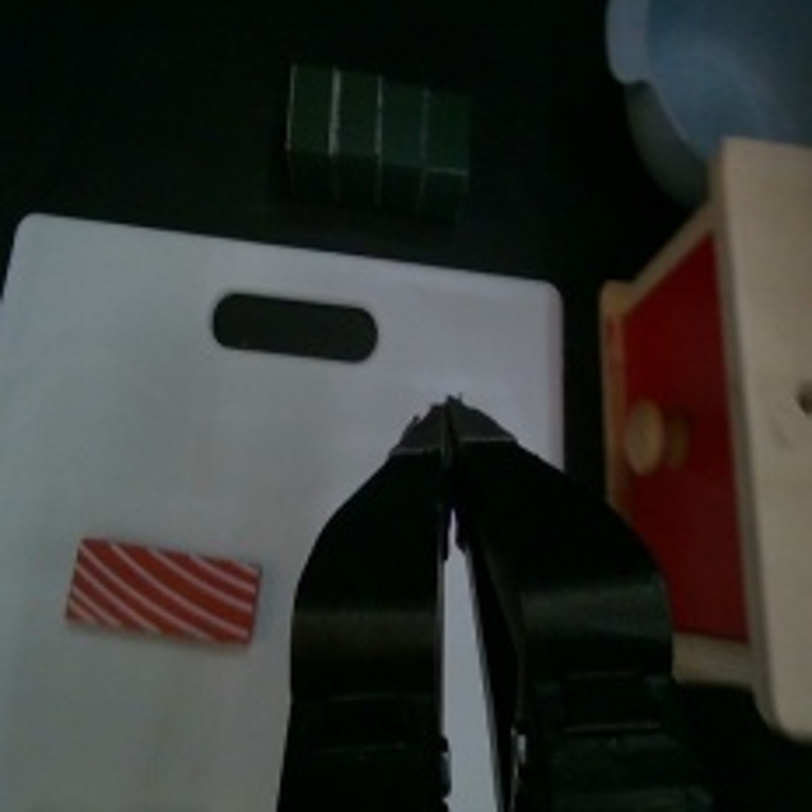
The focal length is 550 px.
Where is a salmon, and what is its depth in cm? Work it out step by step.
Pixel: (169, 593)
Opposite edges: (75, 577), (257, 609)
Size in the image = √((257 - 75)² + (609 - 577)²) = 185 px
Real size ≈ 7.2 cm
Depth = focal length × real size / size in the image = 550 × 7.2 / 185 = 21.4 cm
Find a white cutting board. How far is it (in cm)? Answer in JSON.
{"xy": [183, 376], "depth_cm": 24.8}
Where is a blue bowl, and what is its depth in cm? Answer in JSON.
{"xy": [743, 40], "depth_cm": 28.5}
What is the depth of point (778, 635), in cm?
15.6
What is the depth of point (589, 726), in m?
0.07
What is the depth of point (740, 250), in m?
0.18
